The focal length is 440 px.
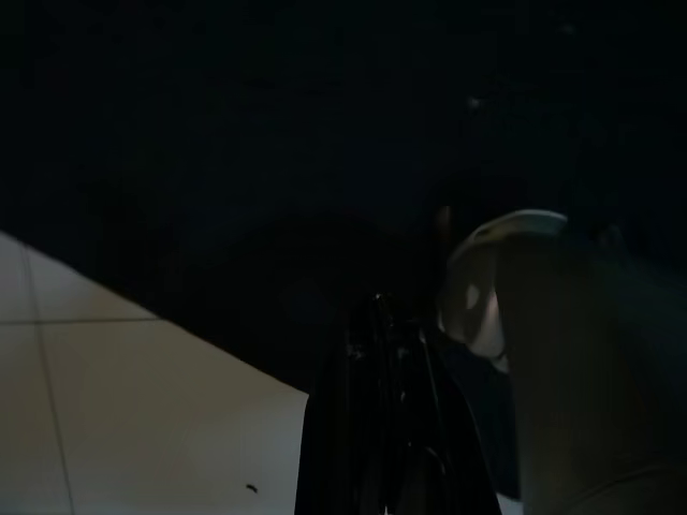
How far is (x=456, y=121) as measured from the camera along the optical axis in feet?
1.903

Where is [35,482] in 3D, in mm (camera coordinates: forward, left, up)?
(802, 578, -418)

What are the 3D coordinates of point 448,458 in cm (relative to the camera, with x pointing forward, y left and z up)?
(6.7, -1.5, -3.1)

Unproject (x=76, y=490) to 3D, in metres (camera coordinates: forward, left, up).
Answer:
(0.802, 0.504, -0.434)

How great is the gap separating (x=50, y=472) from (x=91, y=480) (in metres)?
0.077

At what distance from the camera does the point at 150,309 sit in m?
0.699

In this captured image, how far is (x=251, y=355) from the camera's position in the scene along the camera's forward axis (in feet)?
2.299

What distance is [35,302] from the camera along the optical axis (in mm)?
706

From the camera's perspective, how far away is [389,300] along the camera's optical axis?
0.097 meters

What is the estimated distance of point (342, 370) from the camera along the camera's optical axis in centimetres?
8.3

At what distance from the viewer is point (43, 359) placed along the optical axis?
743mm

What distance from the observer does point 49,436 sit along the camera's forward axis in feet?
2.574

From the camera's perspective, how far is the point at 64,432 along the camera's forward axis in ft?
2.568
